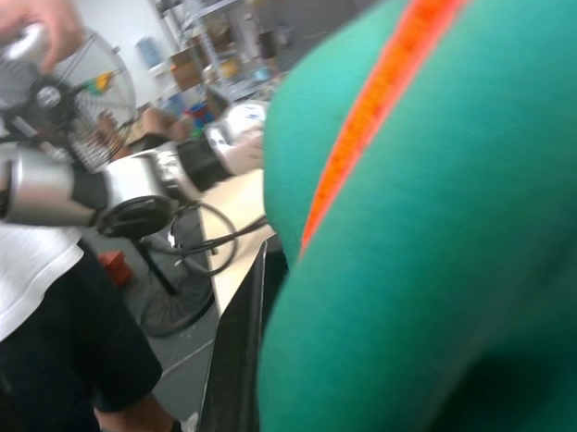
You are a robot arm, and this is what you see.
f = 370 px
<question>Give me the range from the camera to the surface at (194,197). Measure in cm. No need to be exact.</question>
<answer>Around 36 cm.</answer>
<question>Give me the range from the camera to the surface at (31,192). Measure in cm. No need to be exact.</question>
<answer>Around 28 cm.</answer>
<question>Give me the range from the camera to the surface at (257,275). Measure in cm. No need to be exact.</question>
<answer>Around 7 cm.</answer>
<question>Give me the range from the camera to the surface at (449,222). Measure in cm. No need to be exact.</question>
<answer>Around 5 cm.</answer>
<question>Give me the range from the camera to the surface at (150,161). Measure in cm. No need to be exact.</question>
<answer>Around 34 cm.</answer>
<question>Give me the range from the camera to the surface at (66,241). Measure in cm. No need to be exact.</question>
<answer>Around 54 cm.</answer>
